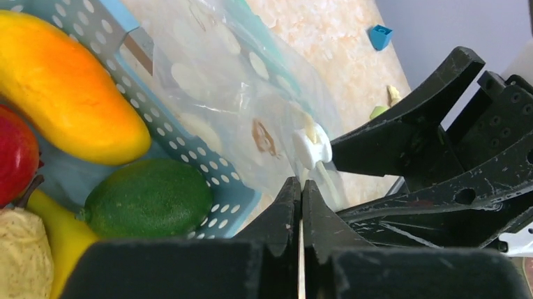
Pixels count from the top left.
Operator: Would 'it's to the left of the white slider @ [310, 146]' be a correct hint for locating the orange mango @ [63, 100] in this photo?
Robot: yes
Operator: If a flashlight at the red apple @ [14, 155] were aimed straight at the white slider @ [310, 146], which way across the photo would its beam point, left or right?
Robot: right
